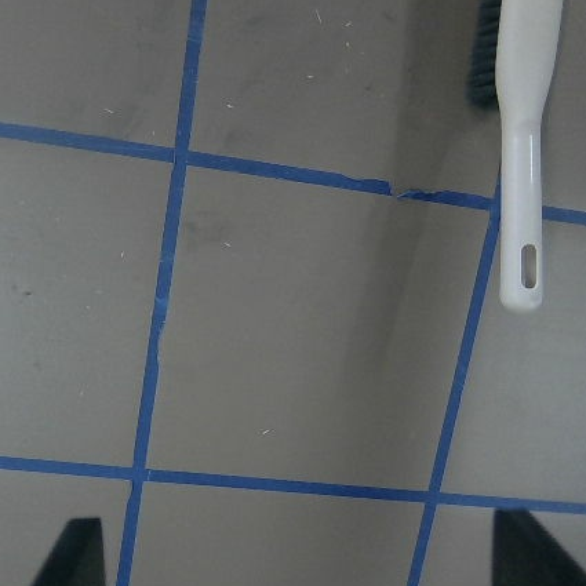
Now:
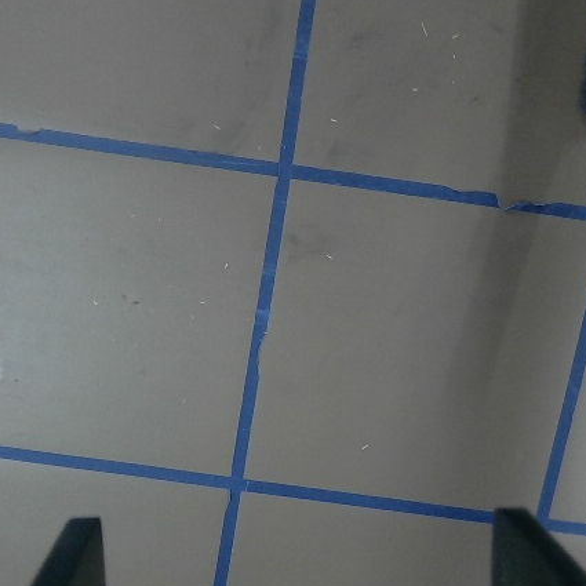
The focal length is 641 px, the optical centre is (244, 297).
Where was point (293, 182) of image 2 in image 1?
[189, 169]
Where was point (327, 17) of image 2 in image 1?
out of view
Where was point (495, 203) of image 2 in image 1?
[388, 191]
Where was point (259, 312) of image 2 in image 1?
[158, 301]
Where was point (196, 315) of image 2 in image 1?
[92, 305]
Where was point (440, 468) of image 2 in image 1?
[338, 449]
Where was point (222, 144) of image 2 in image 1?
[115, 128]
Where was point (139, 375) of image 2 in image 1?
[34, 368]
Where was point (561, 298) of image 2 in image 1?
[450, 283]
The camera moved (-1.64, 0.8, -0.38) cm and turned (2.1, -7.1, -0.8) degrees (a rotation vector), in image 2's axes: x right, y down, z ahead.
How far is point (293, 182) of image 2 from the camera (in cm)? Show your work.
Match in image 1: (189, 169)
Lens distortion: small
Corrected for the turn = (189, 169) rotated by (-2.1, 7.1, 0.8) degrees = (270, 193)
Shift in x = 270 - 293 = -23 px
Pixels from centre = 270 - 244 = 26 px
Depth = (focal length * move right - pixels from centre * move ahead) / shift = (641 * (-1.64) - 26 * (-0.38)) / (-23) = (-1051.24 - (-9.88)) / (-23) = -1041.36 / (-23) = 45.3 cm
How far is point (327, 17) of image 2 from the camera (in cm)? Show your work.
Match in image 1: out of view, so can't triangulate
Depth ≈ 43.1 cm
